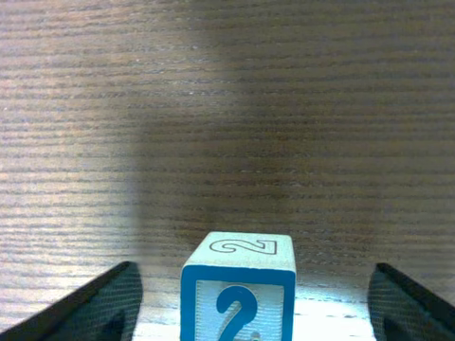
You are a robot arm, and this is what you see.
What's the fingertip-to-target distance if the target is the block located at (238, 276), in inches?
The gap is 0.7 inches.
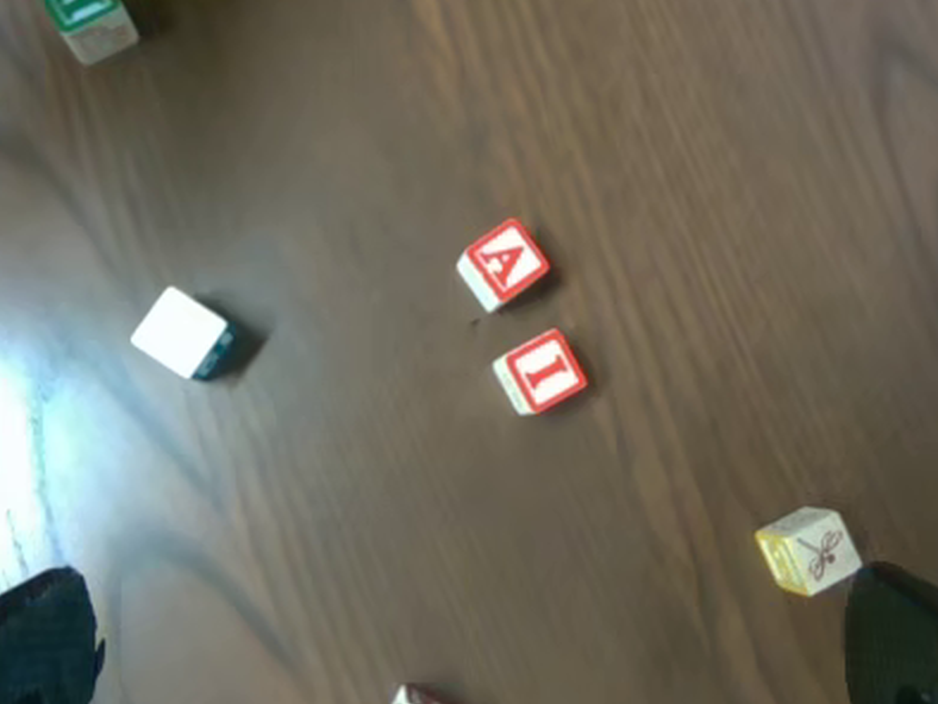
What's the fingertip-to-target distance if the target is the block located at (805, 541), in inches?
The gap is 12.4 inches.
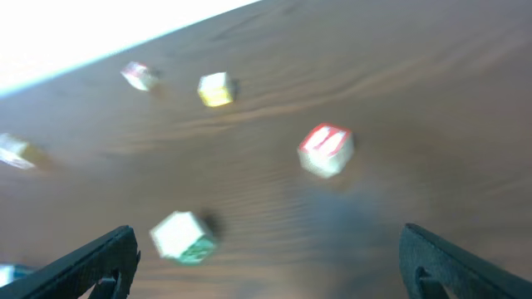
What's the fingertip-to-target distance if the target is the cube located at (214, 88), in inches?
The gap is 11.1 inches.
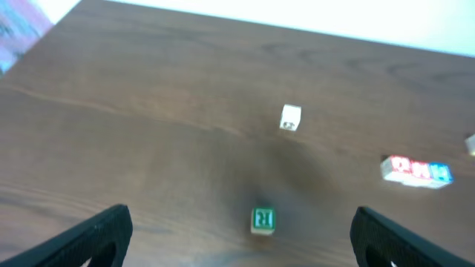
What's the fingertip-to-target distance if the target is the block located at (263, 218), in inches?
The gap is 9.9 inches.
